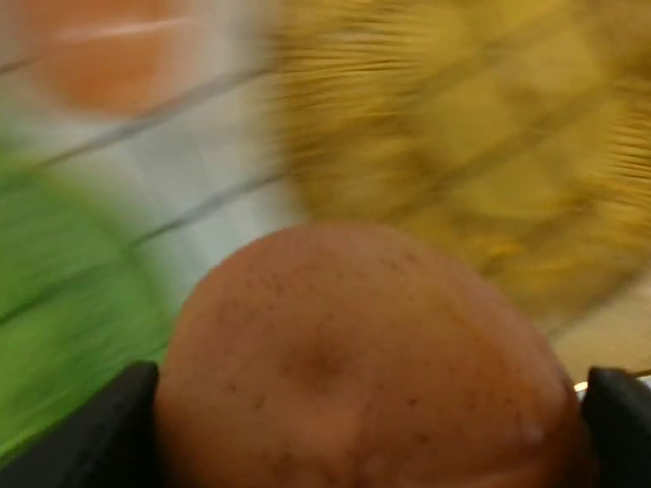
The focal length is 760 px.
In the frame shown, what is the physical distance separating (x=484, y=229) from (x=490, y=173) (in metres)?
0.025

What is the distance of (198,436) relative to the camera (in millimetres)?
93

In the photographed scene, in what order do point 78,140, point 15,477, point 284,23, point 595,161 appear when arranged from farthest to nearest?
point 595,161 → point 284,23 → point 78,140 → point 15,477

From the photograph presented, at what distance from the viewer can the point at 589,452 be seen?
107mm

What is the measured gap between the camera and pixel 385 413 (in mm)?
91

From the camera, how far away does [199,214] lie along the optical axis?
29.1 centimetres

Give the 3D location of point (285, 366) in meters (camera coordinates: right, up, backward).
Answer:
(-0.005, -0.015, -0.094)

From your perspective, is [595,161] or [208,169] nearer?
[208,169]

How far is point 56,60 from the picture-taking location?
285mm

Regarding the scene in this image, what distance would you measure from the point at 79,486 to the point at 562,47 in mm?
316

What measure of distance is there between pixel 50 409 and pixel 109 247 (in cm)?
5.8

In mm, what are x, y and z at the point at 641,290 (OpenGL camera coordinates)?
(133, -20, -317)

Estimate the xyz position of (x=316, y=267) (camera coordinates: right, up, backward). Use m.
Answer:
(-0.001, -0.003, -0.102)

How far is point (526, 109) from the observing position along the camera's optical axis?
13.14 inches

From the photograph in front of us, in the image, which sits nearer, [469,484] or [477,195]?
[469,484]

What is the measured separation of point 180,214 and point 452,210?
0.110 meters

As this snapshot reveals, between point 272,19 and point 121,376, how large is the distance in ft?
0.749

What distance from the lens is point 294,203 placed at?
0.989 feet

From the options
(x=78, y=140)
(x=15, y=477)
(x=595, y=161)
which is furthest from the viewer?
(x=595, y=161)

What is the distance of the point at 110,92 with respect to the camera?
28.9 cm

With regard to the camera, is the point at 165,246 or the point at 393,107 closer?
the point at 165,246

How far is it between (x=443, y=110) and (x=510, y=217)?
5.4cm

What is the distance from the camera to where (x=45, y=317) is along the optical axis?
0.883 feet
